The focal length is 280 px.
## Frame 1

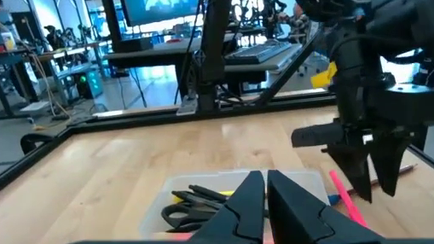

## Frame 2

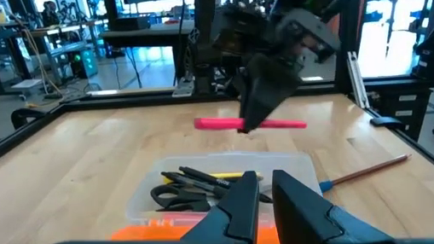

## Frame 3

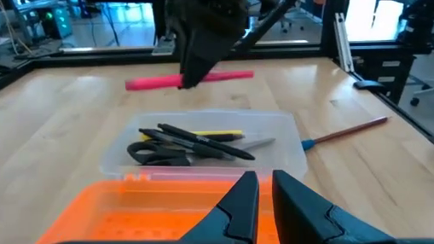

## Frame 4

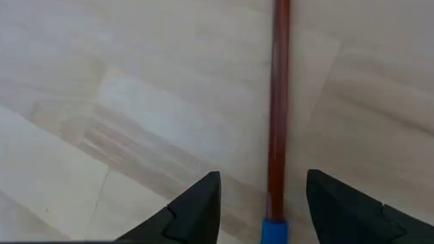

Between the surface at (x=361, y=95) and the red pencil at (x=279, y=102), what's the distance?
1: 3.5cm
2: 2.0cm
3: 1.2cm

1

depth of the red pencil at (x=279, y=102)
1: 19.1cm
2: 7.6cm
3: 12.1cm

3

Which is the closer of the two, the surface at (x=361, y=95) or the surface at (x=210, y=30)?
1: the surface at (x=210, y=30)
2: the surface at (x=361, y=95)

2

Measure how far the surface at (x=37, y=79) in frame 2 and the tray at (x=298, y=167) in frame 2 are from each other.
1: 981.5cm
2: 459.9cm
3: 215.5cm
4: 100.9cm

2

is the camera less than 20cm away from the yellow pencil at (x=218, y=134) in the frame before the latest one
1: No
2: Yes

1

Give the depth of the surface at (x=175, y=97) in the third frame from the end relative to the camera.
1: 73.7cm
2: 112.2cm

1

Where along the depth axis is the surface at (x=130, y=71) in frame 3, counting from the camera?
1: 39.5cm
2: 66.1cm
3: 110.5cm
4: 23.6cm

2

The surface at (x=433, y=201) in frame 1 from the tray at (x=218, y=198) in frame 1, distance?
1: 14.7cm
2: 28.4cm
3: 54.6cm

2

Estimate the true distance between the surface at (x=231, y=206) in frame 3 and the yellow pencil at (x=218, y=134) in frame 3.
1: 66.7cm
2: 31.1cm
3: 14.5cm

2

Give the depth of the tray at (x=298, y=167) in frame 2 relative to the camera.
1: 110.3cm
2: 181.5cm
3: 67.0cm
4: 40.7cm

4

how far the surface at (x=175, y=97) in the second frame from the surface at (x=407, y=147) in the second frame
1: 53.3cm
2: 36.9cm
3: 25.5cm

1

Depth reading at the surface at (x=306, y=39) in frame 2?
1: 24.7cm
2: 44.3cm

1

